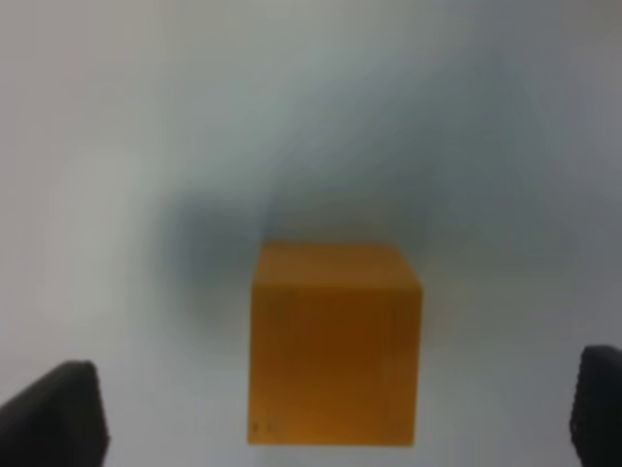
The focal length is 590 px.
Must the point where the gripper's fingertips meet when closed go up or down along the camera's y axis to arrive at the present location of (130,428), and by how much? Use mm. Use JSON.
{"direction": "down", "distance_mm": 27}

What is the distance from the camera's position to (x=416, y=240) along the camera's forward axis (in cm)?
17.1

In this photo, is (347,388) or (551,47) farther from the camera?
(551,47)

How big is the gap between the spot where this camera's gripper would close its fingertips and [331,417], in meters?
0.020

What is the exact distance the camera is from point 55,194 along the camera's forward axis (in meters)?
0.163

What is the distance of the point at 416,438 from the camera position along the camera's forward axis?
0.183 m

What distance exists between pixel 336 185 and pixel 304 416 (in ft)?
0.211

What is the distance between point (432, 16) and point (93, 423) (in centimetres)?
12.9

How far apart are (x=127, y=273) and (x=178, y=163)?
34 mm

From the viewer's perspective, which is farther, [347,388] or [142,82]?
[142,82]

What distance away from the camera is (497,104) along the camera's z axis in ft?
0.542

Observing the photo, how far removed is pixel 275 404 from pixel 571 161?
0.107 m

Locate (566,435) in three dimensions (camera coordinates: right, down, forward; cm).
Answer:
(7.8, 6.2, 18.5)

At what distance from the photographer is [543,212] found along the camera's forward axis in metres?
0.171

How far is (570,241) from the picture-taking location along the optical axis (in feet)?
0.569

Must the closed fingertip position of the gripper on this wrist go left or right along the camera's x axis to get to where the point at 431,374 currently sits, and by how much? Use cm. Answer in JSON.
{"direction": "right", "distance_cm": 3.3}

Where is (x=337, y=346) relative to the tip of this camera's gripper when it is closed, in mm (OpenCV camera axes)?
(3, -5, 12)

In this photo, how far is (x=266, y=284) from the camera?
13.0 cm

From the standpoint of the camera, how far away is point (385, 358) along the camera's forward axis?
13.4 centimetres

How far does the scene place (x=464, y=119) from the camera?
0.165 m

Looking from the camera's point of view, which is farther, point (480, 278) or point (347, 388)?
point (480, 278)

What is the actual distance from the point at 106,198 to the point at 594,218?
0.138 meters

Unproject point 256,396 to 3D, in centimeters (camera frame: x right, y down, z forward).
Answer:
(-1.3, 3.6, 13.3)

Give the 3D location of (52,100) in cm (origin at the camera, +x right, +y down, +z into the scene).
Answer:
(-6.9, -3.5, 15.9)
